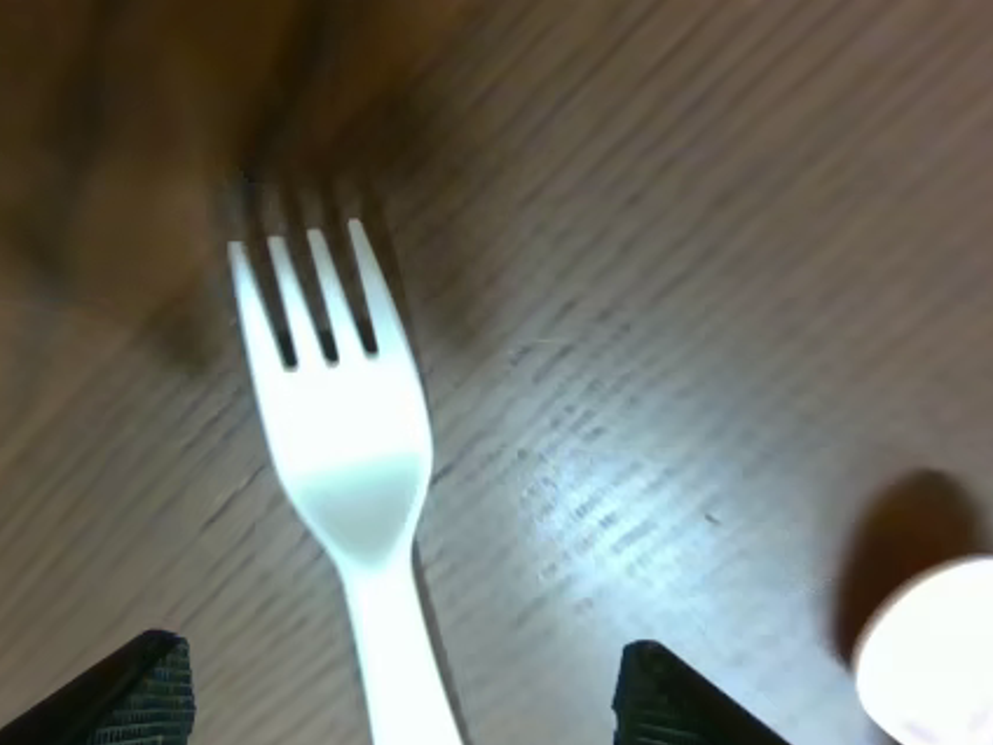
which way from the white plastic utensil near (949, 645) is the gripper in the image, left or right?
Left

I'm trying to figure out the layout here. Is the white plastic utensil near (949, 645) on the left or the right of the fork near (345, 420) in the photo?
Right

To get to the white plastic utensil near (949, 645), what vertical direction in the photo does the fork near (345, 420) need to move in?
Down

